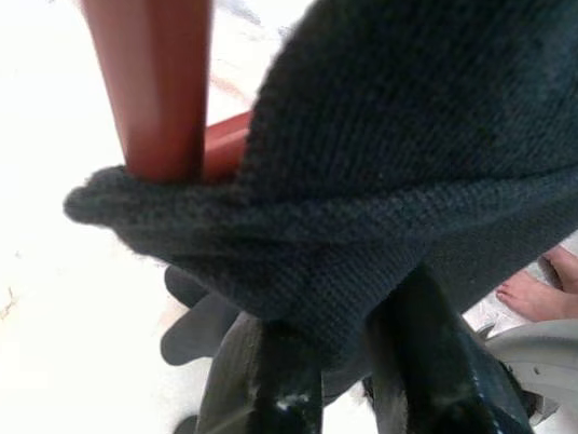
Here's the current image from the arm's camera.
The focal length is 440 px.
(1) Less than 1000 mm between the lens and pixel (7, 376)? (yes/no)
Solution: yes
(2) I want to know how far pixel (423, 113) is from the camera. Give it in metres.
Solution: Its depth is about 0.052 m.
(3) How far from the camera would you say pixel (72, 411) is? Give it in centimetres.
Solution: It's roughly 61.5 cm from the lens.
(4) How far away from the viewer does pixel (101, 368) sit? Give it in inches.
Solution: Close to 25.3 in.
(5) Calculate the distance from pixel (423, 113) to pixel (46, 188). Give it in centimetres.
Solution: Straight line: 78.1 cm.
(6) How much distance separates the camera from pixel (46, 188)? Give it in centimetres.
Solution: Estimated at 71.7 cm.
